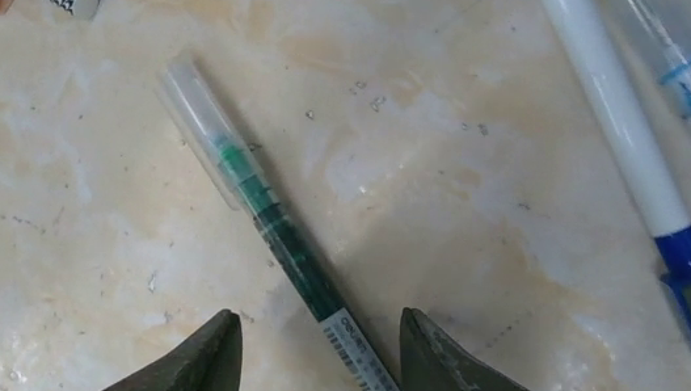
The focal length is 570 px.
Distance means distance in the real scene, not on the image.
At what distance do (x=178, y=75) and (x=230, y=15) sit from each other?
0.073 feet

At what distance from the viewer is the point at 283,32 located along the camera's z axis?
0.160m

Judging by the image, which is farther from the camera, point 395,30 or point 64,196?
point 64,196

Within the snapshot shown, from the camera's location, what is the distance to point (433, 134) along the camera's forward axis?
151 millimetres

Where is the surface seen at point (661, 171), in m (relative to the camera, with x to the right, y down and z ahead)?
(0.073, -0.005, 0.132)

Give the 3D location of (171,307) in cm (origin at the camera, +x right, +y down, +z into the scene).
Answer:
(-5.4, 3.5, 17.2)

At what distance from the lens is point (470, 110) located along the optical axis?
14.8 centimetres

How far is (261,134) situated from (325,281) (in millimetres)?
45

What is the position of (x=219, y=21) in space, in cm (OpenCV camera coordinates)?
(-3.6, -4.9, 16.5)

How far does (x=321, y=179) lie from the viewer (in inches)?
6.24

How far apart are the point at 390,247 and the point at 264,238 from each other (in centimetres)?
3.5

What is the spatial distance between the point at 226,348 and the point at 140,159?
7.8 centimetres

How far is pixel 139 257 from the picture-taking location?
17.4cm

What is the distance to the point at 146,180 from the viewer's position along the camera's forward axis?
6.78 inches

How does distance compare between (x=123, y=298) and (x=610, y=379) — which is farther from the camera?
(x=123, y=298)

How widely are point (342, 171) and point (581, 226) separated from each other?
0.063m

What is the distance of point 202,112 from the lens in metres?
0.159

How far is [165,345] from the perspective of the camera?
0.172 meters

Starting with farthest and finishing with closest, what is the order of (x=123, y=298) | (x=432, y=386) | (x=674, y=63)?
(x=123, y=298), (x=674, y=63), (x=432, y=386)

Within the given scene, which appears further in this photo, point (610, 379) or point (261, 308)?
point (261, 308)

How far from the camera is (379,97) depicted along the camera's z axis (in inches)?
6.06

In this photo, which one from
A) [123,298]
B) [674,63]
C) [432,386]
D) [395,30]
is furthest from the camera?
[123,298]

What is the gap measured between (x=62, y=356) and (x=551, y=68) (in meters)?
0.172
